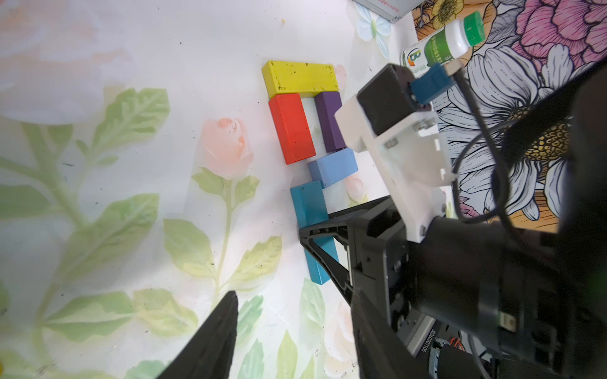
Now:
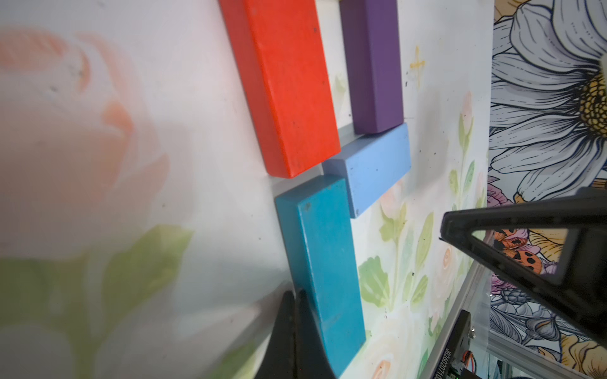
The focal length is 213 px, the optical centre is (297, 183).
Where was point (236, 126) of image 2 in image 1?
[274, 144]
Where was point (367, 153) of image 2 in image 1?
[329, 158]
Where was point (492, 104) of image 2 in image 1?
[449, 142]
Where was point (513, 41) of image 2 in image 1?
[451, 99]
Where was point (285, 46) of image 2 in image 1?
[291, 117]
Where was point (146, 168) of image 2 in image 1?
[247, 156]
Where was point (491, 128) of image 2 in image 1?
[453, 159]
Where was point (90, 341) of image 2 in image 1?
[230, 208]
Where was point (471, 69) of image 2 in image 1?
hidden
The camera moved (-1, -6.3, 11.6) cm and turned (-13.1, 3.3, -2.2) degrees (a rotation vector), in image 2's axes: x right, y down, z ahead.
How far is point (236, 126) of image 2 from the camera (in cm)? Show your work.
In image 1: (274, 144)
Lens distortion: small
Corrected for the turn = (274, 144) rotated by (13.1, -3.3, 2.2) degrees = (262, 89)
Parallax in y = 89 - 126 = -37 px
Pixels from centre = 89 - 183 = -94 px
Depth = (focal length * move down - pixels from centre * move ahead) / parallax = (213 * (-6.3) - (-94) * 11.6) / (-37) = (-1341.9 - (-1090.4)) / (-37) = -251.5 / (-37) = 6.8 cm
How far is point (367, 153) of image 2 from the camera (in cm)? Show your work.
In image 1: (329, 158)
Lens distortion: small
Corrected for the turn = (329, 158) rotated by (13.1, -3.3, 2.2) degrees = (320, 108)
Parallax in x = 320 - 367 = -47 px
Pixels from centre = 320 - 297 = 23 px
Depth = (focal length * move right - pixels from centre * move ahead) / parallax = (213 * (-1) - 23 * 11.6) / (-47) = (-213 - 266.8) / (-47) = -479.8 / (-47) = 10.2 cm
